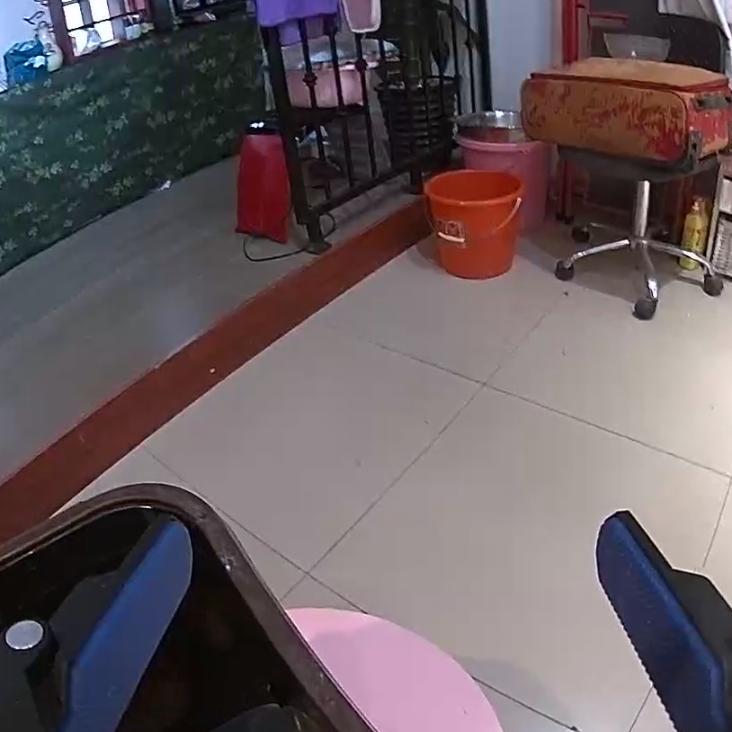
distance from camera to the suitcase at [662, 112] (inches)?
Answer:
About 40.4 in.
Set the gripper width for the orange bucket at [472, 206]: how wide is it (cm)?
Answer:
About 24.8 cm.
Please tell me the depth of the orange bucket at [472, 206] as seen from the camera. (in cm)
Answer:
About 143.2 cm.
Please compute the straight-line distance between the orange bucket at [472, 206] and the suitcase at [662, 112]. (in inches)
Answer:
About 22.6 in.
